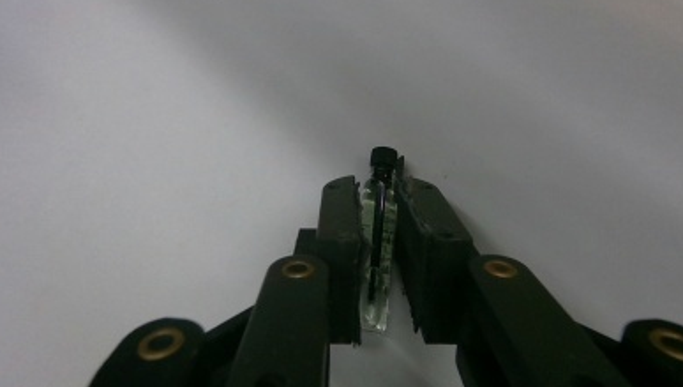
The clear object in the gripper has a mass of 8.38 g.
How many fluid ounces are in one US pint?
16 fluid ounces
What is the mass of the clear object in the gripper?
The clear object has a mass of 8.38 g.
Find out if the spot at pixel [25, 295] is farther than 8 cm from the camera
yes
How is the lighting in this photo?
The lighting is soft and rather dim, with faint shadows on the pale surface.
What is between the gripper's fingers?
A small clear object with a black top
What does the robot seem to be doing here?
It seems to be gripping or picking up a small item from a plain surface.
